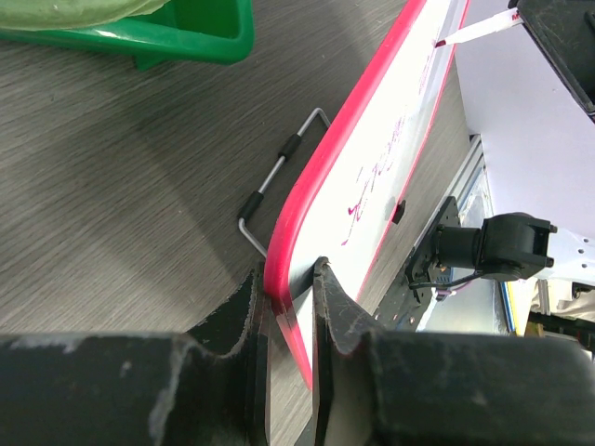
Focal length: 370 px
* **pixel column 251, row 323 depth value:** 84 millimetres
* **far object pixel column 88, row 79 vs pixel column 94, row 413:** pixel column 88, row 79
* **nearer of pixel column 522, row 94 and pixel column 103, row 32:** pixel column 103, row 32
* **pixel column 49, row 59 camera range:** 189 millimetres
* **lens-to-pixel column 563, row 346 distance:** 34 millimetres
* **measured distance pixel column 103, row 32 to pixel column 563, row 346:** 182 millimetres
